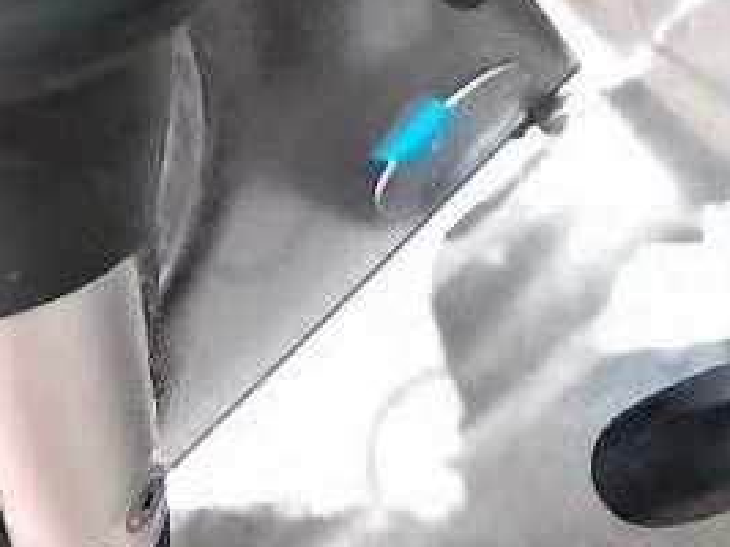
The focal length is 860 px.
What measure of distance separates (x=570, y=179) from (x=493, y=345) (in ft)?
0.39

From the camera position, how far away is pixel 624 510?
53.0 cm

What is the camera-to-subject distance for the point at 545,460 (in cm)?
56.0

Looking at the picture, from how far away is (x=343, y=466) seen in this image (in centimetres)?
60.4

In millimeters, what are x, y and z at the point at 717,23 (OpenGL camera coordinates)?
(219, 156, -531)

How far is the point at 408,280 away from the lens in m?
0.59

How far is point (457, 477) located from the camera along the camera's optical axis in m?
0.58

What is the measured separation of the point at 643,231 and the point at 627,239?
0.036 feet

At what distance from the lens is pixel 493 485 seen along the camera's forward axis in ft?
1.87

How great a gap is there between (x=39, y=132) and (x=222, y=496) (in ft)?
1.96

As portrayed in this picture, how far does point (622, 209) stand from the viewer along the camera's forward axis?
54.8 cm

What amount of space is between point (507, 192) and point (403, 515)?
224 mm

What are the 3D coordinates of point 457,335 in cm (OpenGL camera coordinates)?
(6.2, -4.0, -58.1)

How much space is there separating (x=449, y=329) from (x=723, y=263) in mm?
174

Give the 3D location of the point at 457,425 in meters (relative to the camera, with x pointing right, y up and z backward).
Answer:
(0.061, -0.099, -0.578)

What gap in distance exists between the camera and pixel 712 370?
0.53m

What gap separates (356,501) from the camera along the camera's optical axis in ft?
1.97
